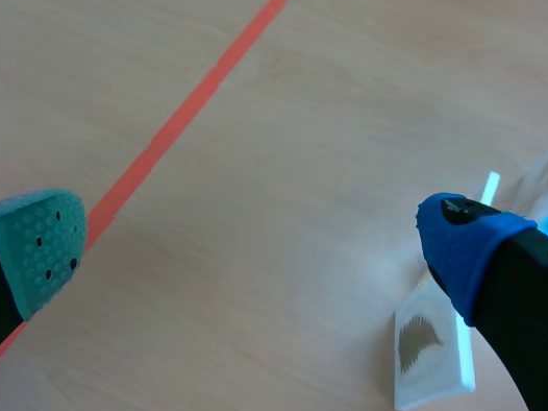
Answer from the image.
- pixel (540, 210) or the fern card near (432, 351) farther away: pixel (540, 210)
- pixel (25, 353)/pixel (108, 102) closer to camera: pixel (25, 353)
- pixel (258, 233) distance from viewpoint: 33.1 cm
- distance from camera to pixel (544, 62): 39.9 cm
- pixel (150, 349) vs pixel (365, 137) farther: pixel (365, 137)
